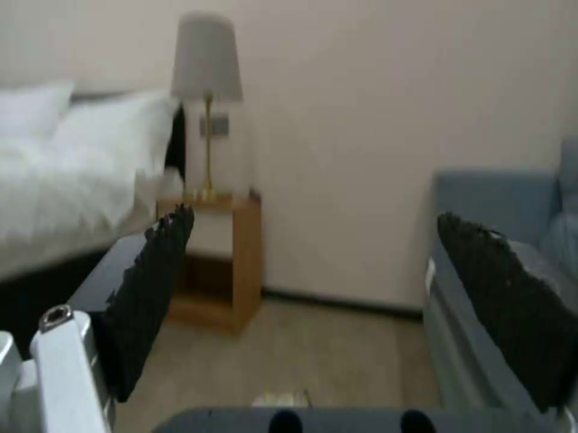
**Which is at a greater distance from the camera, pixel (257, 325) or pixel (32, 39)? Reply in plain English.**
Pixel (32, 39) is the more distant one.

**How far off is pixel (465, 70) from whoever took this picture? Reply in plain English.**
Looks like 1.27m.

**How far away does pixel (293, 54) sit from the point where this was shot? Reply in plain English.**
Roughly 1.47m.

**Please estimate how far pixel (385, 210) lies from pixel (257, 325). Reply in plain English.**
Roughly 0.74m.

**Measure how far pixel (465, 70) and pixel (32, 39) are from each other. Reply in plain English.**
Roughly 2.48m in a straight line.

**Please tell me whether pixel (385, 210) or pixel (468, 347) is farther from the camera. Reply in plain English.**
Pixel (385, 210) is deeper.

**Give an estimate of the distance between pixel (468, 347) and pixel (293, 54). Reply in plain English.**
Around 1.23m.

